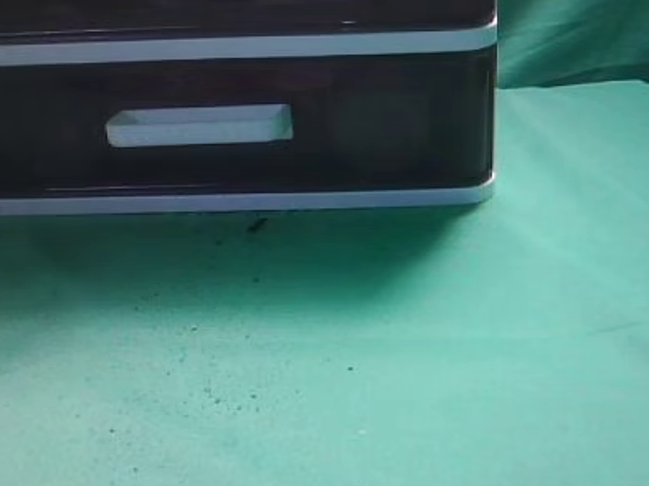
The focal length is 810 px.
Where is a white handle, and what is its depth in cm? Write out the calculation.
Position in the image: (245, 123)
Endpoints: (106, 129), (291, 122)
Apparent size = √((291 - 106)² + (129 - 122)²) = 185 px
True size ≈ 10.0 cm
Depth = focal length × true size / apparent size = 810 × 10.0 / 185 = 43.8 cm
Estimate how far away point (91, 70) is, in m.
0.452
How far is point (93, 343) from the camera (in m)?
0.387
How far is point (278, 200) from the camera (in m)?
0.486
